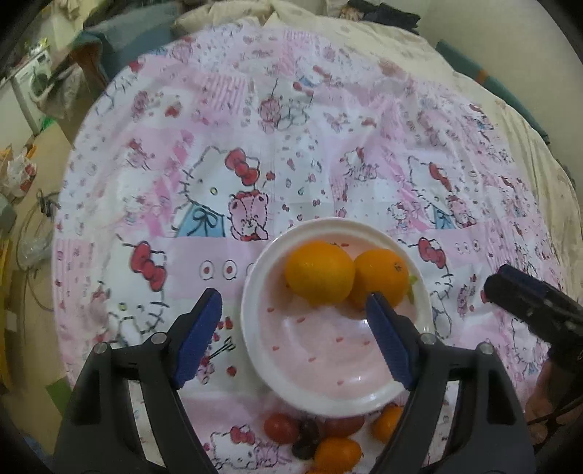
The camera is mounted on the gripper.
The glossy white-rimmed pink ceramic bowl near [329, 395] from point [390, 300], distance?

10.4 cm

I want to know how far the glossy white-rimmed pink ceramic bowl near [329, 395] is from the camera.

16.0 cm

Point [186, 107] is less than 58 cm from camera, true?

yes

Tell me the distance from the camera to point [359, 107].

36.4 cm

Which sits further from the lens, point [283, 422] or point [390, 300]?

point [390, 300]

Along the viewing direction, how far away is point [164, 275]?

18.4 cm

